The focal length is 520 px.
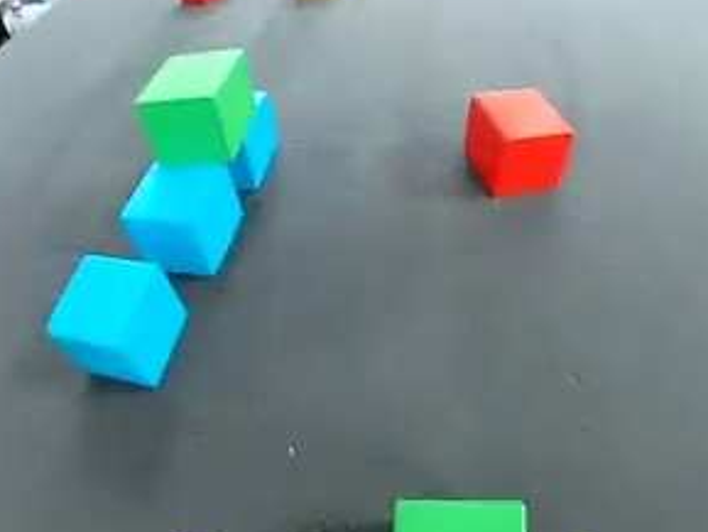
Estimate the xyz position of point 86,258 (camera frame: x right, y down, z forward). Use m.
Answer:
(-0.088, -0.006, 0.155)

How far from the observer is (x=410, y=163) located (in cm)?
21.3

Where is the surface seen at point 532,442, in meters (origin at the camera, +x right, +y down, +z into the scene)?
(0.053, 0.051, 0.139)

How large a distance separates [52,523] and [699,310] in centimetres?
24.0

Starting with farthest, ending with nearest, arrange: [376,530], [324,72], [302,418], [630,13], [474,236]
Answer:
[630,13], [324,72], [474,236], [302,418], [376,530]

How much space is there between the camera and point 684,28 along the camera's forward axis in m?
0.31

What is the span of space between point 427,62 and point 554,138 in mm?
111

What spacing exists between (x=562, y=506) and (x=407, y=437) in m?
0.05

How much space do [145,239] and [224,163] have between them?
0.04 meters

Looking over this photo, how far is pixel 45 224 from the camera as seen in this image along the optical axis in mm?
213

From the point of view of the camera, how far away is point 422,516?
0.333 feet

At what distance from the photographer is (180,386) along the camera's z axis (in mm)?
158

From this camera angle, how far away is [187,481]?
138mm

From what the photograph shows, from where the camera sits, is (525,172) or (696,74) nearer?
(525,172)

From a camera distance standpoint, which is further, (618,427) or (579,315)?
(579,315)

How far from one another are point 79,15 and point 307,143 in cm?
33.0

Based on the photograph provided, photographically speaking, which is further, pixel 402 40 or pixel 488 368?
pixel 402 40

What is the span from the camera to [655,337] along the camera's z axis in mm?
157

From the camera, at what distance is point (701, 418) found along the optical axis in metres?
0.14

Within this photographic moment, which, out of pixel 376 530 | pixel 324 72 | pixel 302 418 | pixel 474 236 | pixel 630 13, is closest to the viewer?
pixel 376 530

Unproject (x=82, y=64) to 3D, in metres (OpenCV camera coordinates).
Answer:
(-0.191, -0.150, 0.311)

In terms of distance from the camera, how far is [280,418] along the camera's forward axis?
0.15 meters
